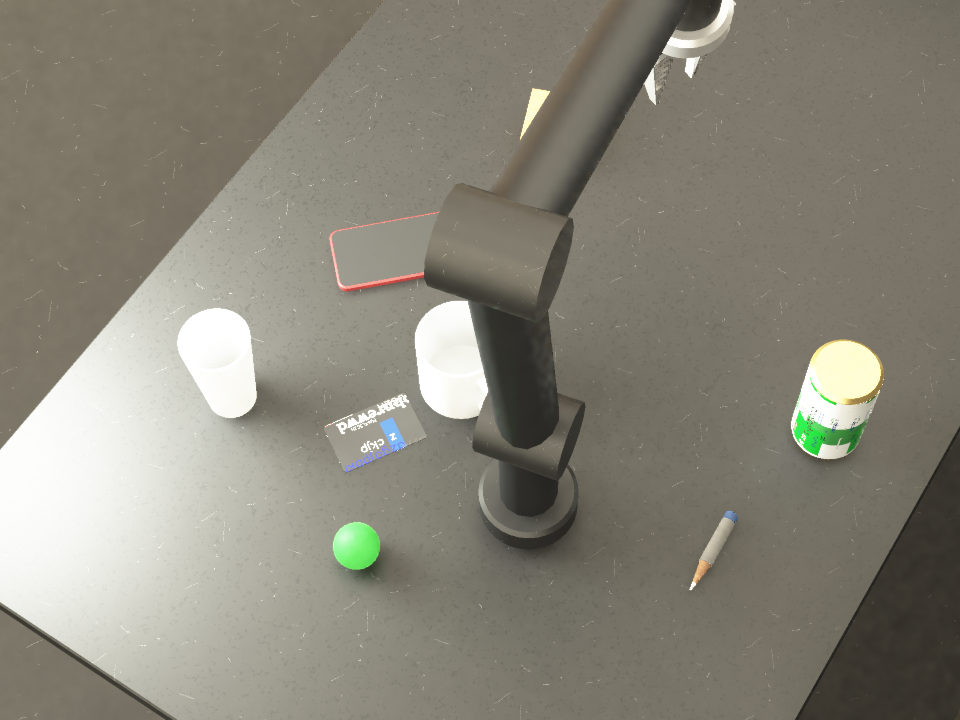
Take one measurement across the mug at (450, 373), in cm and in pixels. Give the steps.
Physical size ~ 11.0 cm
Edges: (435, 307), (460, 418)
Size in the image = sqrt((460 - 435)**2 + (418 - 307)**2) = 114 px
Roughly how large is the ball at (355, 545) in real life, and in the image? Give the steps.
Physical size ~ 4.1 cm
Edges: (340, 562), (372, 529)
Size in the image = sqrt((372 - 340)**2 + (562 - 529)**2) = 46 px
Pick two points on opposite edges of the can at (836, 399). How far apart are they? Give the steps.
Physical size ~ 6.4 cm
Edges: (802, 386), (870, 413)
Size in the image = sqrt((870 - 802)**2 + (413 - 386)**2) = 73 px
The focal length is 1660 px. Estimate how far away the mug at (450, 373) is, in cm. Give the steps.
Distance from the camera = focal length * physical size / size in the image = 1660 * 11.0 / 114 = 160.2 cm
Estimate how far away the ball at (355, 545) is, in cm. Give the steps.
Distance from the camera = focal length * physical size / size in the image = 1660 * 4.1 / 46 = 148.0 cm
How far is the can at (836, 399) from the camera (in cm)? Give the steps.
Distance from the camera = focal length * physical size / size in the image = 1660 * 6.4 / 73 = 145.5 cm
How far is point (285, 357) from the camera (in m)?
1.636
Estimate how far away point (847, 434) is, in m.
1.521
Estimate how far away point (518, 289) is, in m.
1.034
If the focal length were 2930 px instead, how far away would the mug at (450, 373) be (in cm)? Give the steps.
Distance from the camera = focal length * physical size / size in the image = 2930 * 11.0 / 114 = 282.7 cm
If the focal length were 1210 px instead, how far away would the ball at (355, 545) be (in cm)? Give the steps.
Distance from the camera = focal length * physical size / size in the image = 1210 * 4.1 / 46 = 107.8 cm
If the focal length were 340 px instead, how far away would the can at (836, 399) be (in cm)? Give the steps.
Distance from the camera = focal length * physical size / size in the image = 340 * 6.4 / 73 = 29.8 cm
